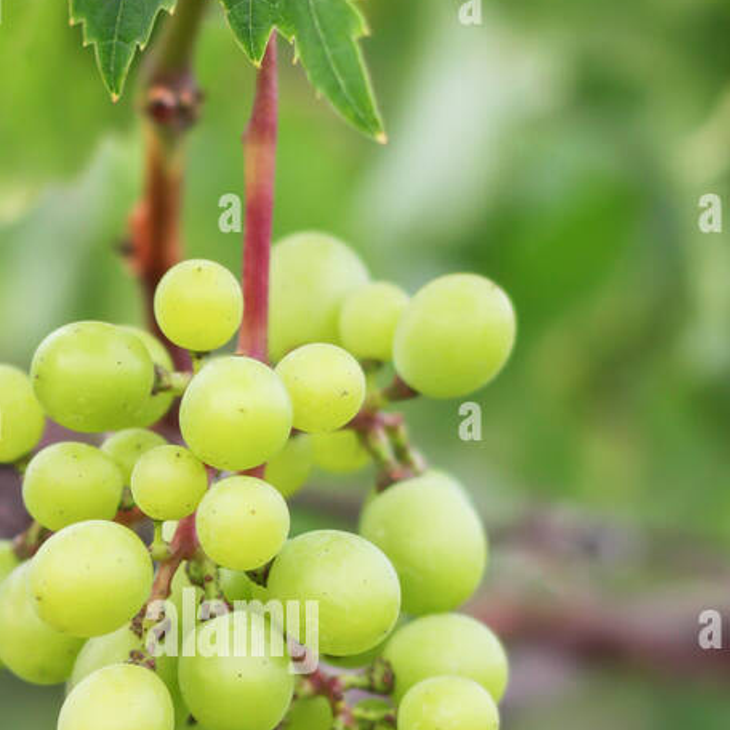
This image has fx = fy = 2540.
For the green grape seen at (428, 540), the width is 1.9 cm.
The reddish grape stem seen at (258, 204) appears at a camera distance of 34.7 cm.
